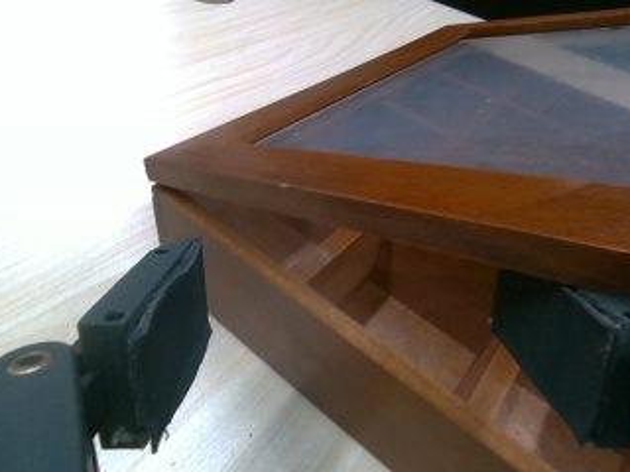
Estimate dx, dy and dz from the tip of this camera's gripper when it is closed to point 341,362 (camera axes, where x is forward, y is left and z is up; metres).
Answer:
(0.019, 0.000, -0.032)

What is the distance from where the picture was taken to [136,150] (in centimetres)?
25.3

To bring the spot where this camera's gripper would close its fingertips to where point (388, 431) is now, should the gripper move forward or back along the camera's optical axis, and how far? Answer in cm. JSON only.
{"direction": "forward", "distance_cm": 2.1}

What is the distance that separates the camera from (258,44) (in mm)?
382

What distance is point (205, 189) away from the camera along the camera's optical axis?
14.4cm

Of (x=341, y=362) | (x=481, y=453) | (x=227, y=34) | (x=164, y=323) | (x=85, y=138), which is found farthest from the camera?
(x=227, y=34)

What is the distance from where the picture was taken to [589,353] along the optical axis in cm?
6.8

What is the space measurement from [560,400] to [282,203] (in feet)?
0.245

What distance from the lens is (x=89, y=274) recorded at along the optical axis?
18.8 centimetres

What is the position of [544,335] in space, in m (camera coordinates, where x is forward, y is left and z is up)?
(0.079, -0.043, -0.018)

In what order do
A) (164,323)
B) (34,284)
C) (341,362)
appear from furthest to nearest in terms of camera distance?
(34,284) → (341,362) → (164,323)

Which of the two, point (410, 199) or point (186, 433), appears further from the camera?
point (186, 433)

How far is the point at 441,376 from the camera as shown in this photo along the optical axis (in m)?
0.176

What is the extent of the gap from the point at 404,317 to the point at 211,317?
0.085 m

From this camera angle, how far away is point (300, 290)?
13.4cm

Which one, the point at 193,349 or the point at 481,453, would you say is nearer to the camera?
the point at 193,349

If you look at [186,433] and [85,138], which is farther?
[85,138]

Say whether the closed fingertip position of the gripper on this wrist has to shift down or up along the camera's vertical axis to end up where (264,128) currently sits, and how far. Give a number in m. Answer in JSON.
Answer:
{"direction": "up", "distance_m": 0.054}

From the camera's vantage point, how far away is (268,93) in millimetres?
323

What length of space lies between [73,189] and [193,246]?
16.5cm

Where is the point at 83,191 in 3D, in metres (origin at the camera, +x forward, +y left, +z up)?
(0.223, 0.122, 0.023)

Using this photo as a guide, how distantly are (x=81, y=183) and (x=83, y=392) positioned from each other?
0.640ft

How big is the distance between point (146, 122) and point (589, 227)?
0.263m

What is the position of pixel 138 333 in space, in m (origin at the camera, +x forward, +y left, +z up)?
(0.068, 0.028, -0.016)

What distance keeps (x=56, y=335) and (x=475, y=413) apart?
154mm

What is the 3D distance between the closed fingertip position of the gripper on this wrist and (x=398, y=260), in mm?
80

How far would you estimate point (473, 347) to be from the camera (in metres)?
0.183
